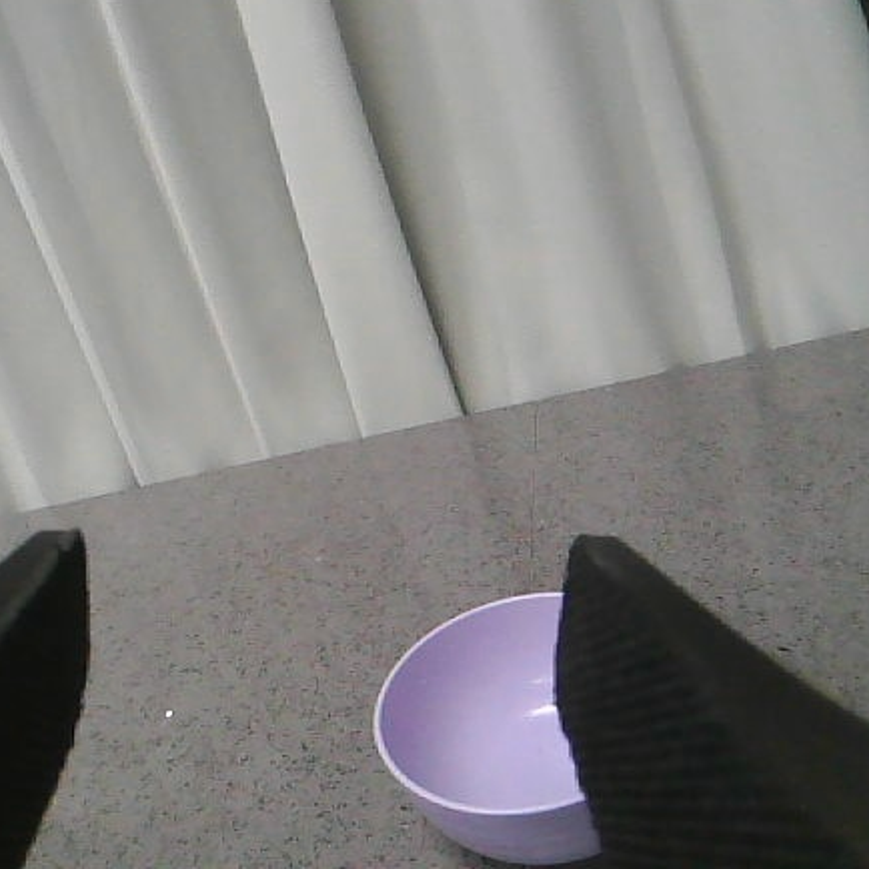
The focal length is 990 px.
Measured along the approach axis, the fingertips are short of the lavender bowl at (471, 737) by 26.2cm.
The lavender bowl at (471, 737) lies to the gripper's right.
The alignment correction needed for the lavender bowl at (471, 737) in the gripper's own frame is 6.9cm right and 25.8cm down.
